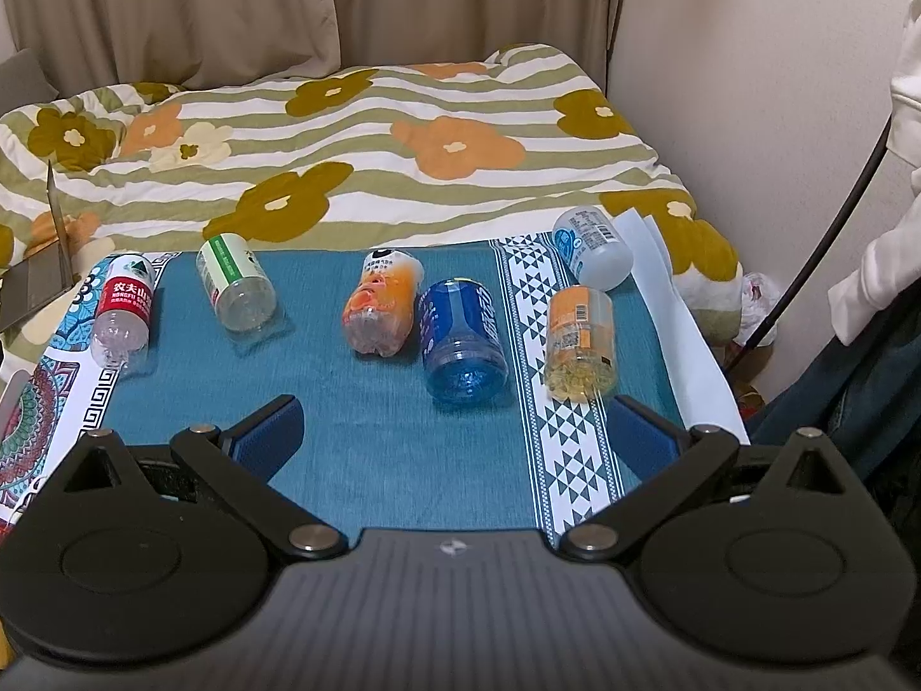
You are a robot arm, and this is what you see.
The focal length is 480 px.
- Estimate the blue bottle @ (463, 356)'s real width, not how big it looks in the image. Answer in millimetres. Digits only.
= 59
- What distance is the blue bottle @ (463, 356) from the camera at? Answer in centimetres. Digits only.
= 34.3
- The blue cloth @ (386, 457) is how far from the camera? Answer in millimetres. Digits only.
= 348
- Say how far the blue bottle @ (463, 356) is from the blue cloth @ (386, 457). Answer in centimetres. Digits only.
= 10.0
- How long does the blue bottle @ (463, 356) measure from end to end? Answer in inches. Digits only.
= 4.1
